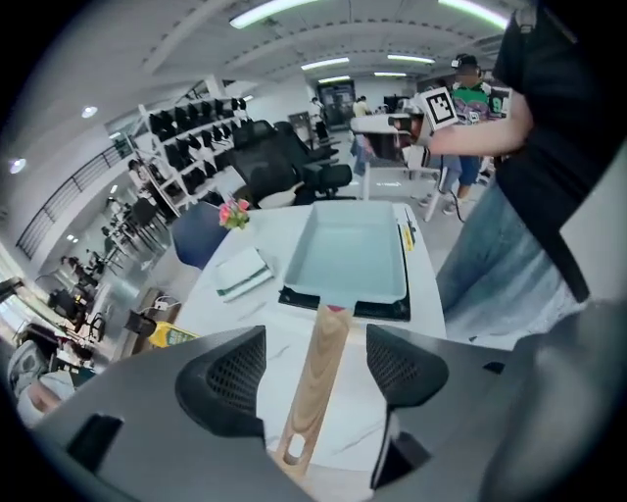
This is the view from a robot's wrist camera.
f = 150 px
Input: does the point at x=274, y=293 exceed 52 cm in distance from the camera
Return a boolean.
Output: False
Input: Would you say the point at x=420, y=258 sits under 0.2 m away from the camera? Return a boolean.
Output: False
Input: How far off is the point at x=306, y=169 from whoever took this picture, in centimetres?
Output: 110.2 cm
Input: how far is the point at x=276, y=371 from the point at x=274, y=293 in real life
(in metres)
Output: 0.176 m
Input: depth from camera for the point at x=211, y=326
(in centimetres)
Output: 32.3 cm
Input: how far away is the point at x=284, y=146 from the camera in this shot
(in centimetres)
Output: 116.7 cm
